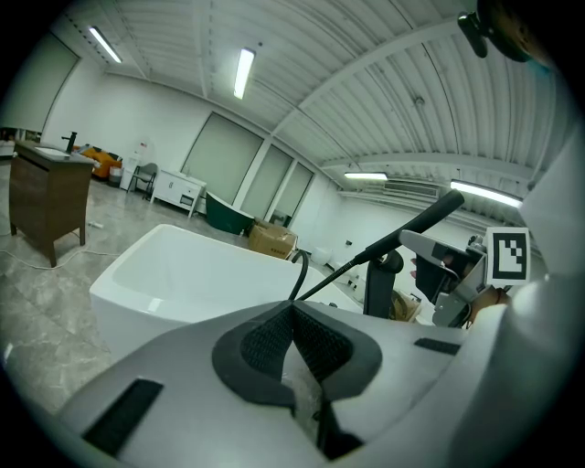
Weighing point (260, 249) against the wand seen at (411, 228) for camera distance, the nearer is the wand seen at (411, 228).
